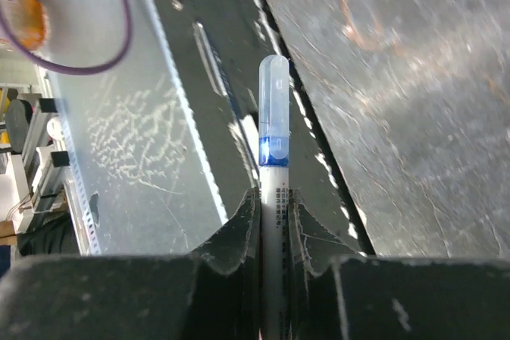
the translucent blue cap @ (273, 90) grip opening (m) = 0.011
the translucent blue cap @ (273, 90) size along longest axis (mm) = 42
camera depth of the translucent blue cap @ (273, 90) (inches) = 4.8
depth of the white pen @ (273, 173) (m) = 0.120
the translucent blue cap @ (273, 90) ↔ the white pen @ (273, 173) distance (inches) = 1.2
